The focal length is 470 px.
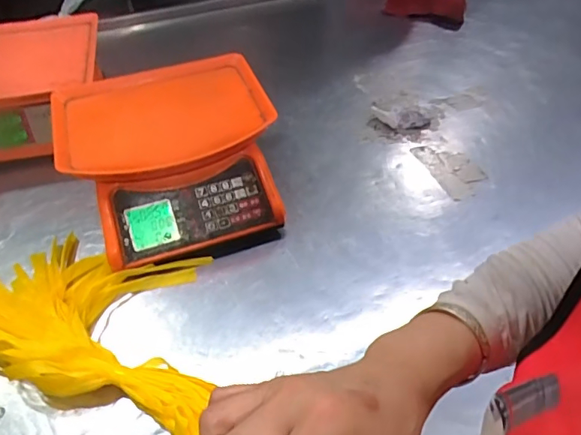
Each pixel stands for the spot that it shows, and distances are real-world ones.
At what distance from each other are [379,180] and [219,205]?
25.8cm

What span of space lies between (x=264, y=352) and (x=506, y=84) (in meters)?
0.679

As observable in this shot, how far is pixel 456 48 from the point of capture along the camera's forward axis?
954mm

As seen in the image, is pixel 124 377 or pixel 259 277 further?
pixel 259 277

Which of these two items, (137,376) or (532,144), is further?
(532,144)

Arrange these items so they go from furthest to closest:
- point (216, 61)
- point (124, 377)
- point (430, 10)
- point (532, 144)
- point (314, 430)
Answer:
point (430, 10), point (532, 144), point (216, 61), point (124, 377), point (314, 430)

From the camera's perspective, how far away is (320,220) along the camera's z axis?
674 mm

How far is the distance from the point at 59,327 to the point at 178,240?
0.555 feet

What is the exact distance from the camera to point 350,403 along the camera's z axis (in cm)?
23.8

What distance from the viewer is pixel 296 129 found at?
79.5cm

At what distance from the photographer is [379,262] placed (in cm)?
62.0

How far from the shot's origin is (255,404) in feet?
0.821

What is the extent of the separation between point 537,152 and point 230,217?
0.510m

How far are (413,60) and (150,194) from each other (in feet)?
2.009

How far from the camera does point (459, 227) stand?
0.658 meters

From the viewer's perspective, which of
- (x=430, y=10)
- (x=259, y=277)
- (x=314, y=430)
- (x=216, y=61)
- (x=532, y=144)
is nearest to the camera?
(x=314, y=430)

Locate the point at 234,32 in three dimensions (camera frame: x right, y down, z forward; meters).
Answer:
(-0.134, -0.444, 1.132)

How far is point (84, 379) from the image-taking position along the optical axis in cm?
48.8

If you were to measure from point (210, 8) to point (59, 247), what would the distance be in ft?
2.224

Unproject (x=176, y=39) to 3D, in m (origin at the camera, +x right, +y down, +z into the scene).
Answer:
(-0.279, -0.435, 1.150)

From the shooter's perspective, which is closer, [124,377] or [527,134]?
[124,377]

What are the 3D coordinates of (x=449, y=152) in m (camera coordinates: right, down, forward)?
(0.255, -0.104, 0.758)

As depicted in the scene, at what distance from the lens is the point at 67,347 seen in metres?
0.492
